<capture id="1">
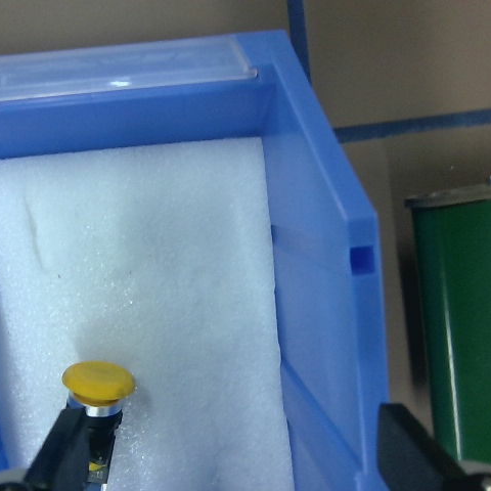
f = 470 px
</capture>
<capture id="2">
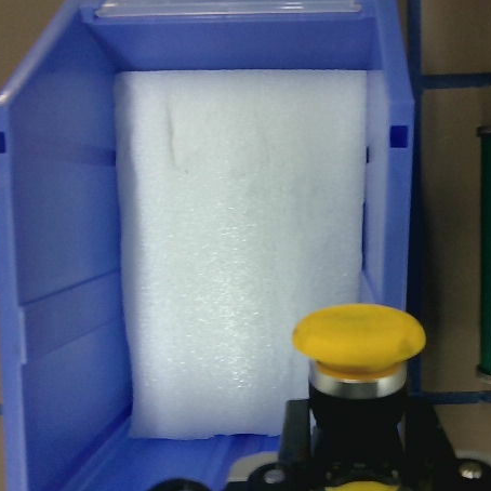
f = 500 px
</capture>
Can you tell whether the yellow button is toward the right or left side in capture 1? Left.
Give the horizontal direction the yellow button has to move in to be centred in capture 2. Left.
